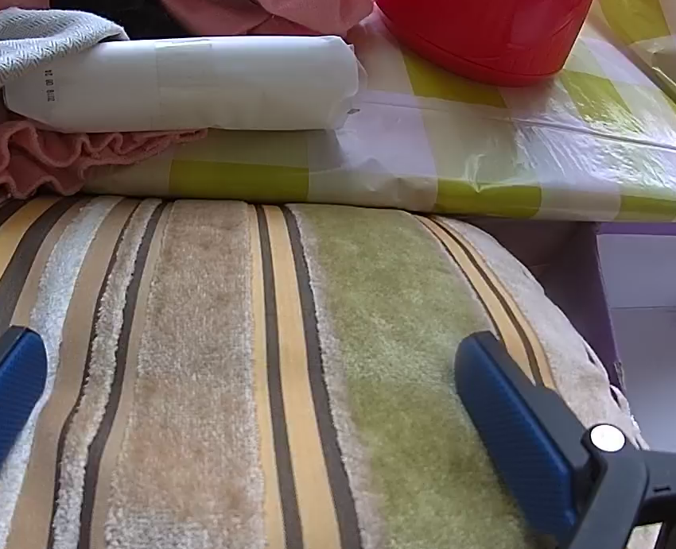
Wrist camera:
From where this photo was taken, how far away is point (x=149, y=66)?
15.2 centimeters.
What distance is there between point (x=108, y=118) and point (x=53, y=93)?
2.3 centimeters.
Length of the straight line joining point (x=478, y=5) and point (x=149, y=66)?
16.8 centimeters.
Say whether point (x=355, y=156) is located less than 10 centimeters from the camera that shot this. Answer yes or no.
No.
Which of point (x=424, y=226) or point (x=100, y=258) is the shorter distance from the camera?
Point (x=100, y=258).
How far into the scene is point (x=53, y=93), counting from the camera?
14.2 centimeters.
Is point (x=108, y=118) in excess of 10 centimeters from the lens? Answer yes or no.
Yes.
